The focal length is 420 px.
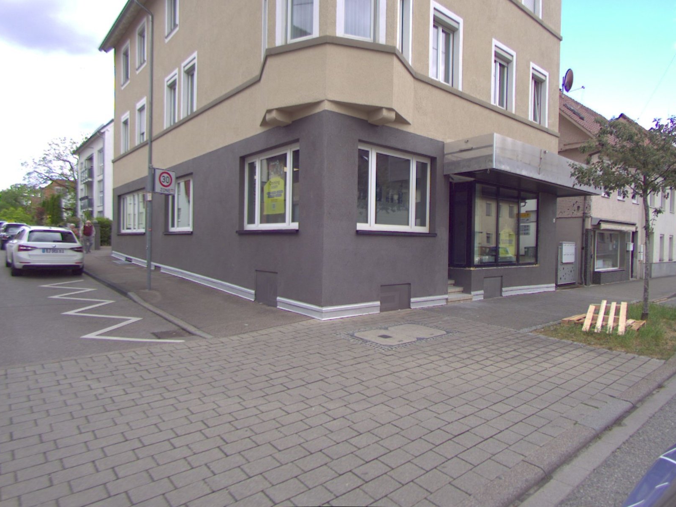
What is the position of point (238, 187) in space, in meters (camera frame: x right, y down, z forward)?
(-2.35, -1.51, 9.89)

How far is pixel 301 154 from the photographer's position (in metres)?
7.92

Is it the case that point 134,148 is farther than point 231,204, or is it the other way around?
point 134,148

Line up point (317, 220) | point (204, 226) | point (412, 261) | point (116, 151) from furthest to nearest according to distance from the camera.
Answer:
point (116, 151)
point (204, 226)
point (412, 261)
point (317, 220)

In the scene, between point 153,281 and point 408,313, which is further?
point 153,281

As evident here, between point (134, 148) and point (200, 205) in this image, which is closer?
point (200, 205)

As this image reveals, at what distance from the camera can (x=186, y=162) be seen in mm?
12436

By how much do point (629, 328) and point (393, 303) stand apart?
405cm

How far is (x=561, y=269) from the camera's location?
48.4 feet

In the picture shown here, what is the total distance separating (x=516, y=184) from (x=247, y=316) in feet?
27.6

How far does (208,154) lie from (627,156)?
9.62 meters

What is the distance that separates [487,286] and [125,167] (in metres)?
15.2

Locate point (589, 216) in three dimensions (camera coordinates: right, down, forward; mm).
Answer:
(9353, -1323, 15613)

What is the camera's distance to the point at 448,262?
432 inches

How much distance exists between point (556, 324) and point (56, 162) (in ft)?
197

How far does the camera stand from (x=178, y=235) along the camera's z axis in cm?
1293

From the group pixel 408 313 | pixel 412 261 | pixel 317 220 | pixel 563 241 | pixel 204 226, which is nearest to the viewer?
pixel 317 220

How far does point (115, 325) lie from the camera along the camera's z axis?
6.96m

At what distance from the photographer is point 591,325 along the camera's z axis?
7.13 m

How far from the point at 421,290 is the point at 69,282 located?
960cm

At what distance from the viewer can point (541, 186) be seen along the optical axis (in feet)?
42.2

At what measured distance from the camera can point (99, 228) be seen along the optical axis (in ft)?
82.9

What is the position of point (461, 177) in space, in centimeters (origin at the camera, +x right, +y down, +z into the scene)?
(311, -184, 1059)
